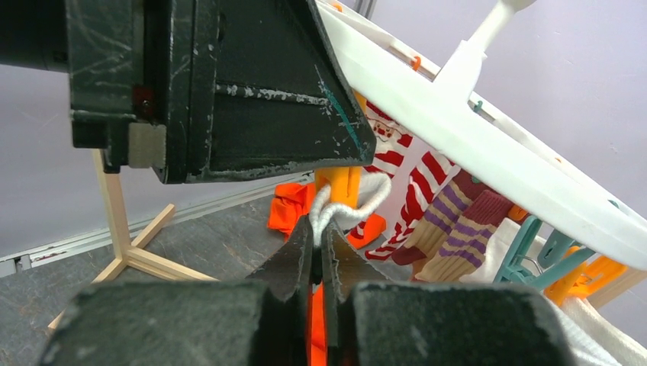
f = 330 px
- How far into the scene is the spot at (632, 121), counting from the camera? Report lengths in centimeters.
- about 43.3 cm
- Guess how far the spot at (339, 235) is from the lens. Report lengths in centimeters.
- about 11.5 cm
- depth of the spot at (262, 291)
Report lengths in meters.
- about 0.034 m
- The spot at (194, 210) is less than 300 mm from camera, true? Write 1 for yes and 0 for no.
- 0
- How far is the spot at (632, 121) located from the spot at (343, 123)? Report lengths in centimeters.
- about 51.3 cm
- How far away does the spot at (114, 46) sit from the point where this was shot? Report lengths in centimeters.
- about 6.3 cm
